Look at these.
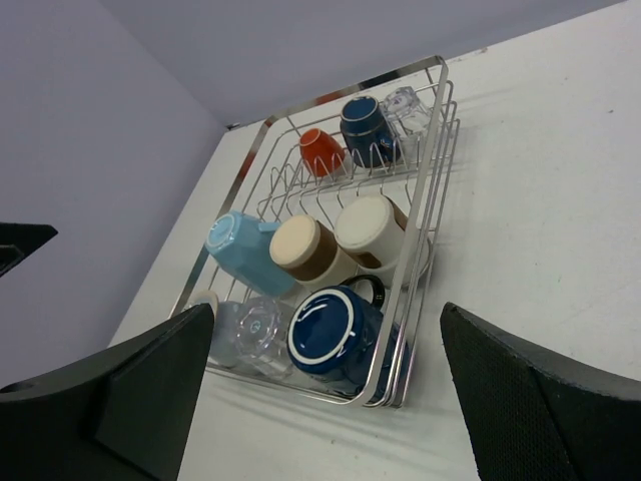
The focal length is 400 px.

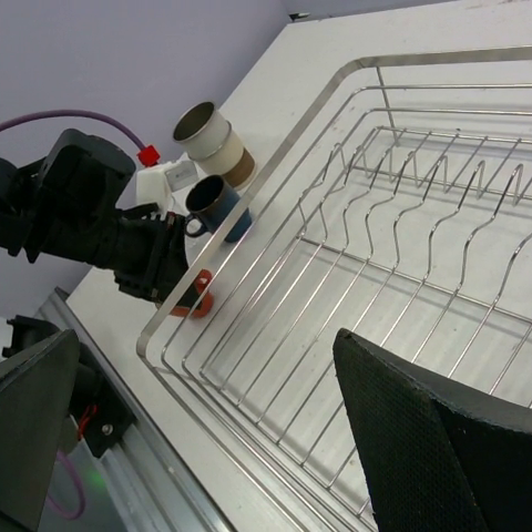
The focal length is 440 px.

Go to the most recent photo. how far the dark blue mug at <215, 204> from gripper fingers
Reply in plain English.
Straight-line range from the fingertips to the dark blue mug at <215, 204>: 41.2 centimeters.
